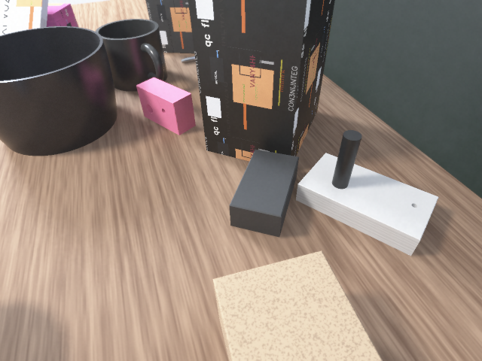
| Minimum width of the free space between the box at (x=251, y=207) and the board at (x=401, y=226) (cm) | 0.4 cm |
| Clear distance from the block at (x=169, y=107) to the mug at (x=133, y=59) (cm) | 2.5 cm |
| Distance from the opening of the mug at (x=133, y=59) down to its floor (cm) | 6.3 cm |
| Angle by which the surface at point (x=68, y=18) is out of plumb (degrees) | 0° |
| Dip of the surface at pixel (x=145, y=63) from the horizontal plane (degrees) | 90° |
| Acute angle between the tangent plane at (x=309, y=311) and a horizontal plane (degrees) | 0° |
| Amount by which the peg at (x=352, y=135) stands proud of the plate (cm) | 4.7 cm |
